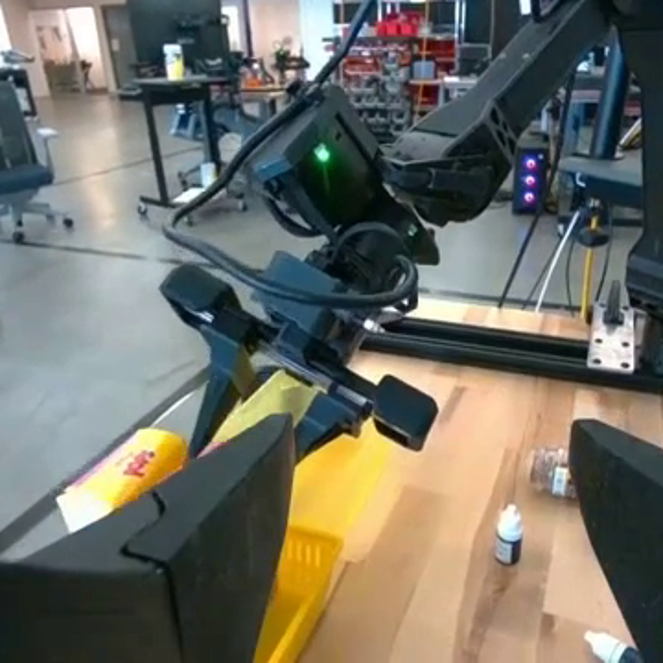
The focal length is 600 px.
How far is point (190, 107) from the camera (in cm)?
409.3
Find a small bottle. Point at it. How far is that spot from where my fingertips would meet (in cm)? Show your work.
Where the fingertips would meet: pixel (434, 441), depth ≈ 11.0 cm
Small bottle: pixel (511, 531), depth ≈ 43.6 cm
Ahead = object depth - fingertip depth = 43.6 - 11.0 = 32.6 cm
Right of the fingertips ≈ 8.7 cm
Down from the fingertips ≈ 12.3 cm
Straight-line distance = √(ahead² + right² + down²) = √(32.6² + 8.7² + 12.3²) = 35.9 cm
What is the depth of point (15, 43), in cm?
530.9
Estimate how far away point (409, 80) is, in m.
5.31
